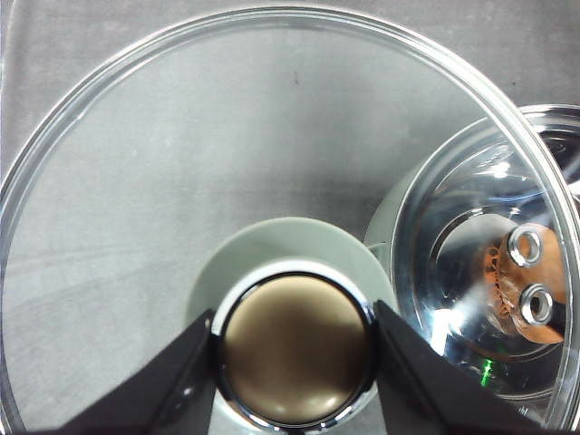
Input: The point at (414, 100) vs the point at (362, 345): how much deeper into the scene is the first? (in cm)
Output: Roughly 36.1 centimetres.
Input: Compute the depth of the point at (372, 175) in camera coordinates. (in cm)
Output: Approximately 43.3 centimetres.
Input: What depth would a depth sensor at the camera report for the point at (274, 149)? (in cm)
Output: Somewhere near 44.2 centimetres.
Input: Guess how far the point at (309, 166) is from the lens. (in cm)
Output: It's about 43.7 centimetres away.
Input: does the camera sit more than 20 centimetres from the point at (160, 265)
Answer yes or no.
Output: yes
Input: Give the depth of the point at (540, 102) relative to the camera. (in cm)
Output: About 44.7 centimetres.
